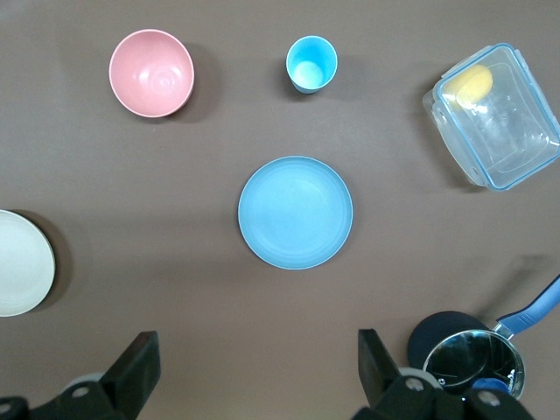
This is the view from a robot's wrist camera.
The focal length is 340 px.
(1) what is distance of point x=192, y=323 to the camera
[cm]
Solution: about 63.5 cm
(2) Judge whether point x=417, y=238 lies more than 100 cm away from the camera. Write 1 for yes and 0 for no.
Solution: 0
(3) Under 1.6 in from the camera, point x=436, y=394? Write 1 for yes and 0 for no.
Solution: 0
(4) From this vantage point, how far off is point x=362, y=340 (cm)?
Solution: about 14.0 cm
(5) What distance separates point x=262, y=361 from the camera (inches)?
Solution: about 25.3 in
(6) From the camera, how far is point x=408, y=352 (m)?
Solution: about 0.632 m
